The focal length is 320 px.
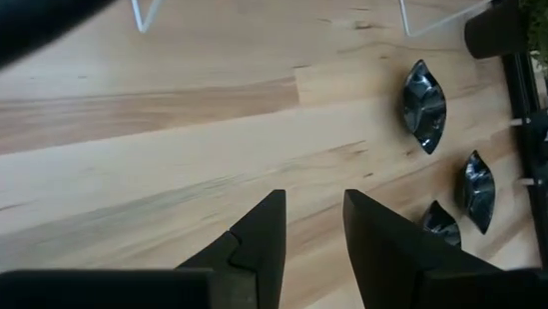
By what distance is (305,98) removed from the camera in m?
0.318

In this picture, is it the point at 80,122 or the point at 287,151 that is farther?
the point at 287,151

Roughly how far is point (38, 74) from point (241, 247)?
0.221 m

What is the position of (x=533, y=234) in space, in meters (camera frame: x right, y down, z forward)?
(0.479, 0.147, 0.572)

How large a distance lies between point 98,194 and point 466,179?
1.421 feet

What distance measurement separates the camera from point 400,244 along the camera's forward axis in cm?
6.7

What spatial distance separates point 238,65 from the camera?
283 mm

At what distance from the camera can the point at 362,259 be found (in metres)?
0.089

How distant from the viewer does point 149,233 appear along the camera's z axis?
0.793 ft

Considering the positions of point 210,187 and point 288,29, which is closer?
point 210,187

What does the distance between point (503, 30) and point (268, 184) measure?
42.4 centimetres

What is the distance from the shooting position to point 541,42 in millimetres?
387

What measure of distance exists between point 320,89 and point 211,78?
0.116 m

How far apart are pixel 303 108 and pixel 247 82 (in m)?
0.064

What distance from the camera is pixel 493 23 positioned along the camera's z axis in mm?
458

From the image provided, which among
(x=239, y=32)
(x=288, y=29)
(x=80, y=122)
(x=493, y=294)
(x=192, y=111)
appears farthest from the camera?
(x=288, y=29)

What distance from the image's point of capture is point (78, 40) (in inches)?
8.95

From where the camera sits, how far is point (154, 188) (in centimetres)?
24.5

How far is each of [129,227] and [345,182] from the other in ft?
0.680

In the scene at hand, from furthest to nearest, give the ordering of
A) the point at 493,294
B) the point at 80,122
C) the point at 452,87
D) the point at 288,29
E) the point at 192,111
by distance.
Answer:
the point at 452,87, the point at 288,29, the point at 192,111, the point at 80,122, the point at 493,294

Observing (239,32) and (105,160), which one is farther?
(239,32)

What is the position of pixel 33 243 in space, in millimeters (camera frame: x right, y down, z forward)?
(-150, 55, 207)

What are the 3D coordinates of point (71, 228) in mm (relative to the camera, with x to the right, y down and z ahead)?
(-133, 48, 217)
